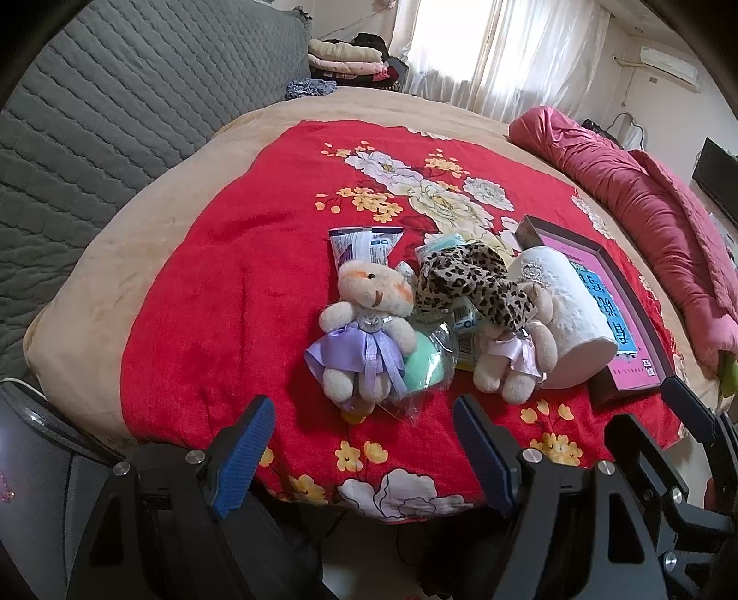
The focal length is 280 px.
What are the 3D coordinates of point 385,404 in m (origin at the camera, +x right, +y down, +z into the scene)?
(0.013, 0.054, 0.182)

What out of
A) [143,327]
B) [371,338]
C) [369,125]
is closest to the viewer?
[371,338]

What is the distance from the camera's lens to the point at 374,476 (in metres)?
0.184

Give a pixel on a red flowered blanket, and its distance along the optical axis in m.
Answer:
(207, 300), 0.226 m

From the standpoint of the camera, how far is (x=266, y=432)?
104 mm

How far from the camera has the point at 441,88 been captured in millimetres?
1954

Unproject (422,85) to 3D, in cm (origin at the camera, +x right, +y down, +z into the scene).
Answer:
(53.6, -224.6, 194.8)

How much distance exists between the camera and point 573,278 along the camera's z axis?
8.75 inches

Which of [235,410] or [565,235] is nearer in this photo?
[235,410]

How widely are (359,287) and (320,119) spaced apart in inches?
28.89

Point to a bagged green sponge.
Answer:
(425,364)

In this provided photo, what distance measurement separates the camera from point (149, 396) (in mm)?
170

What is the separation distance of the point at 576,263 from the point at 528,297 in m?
0.309

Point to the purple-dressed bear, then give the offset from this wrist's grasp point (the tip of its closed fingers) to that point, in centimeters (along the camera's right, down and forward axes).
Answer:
(364, 342), offset (-0.1, -2.3, 4.1)

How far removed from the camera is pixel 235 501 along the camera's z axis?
0.221 feet

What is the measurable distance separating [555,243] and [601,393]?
0.284 metres

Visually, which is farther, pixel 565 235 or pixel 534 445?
pixel 565 235

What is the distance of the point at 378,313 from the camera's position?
7.20 inches

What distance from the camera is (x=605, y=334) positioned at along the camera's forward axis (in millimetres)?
177

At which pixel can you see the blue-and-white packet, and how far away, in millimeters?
(364, 244), 247 millimeters

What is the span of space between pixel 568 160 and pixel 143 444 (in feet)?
4.608
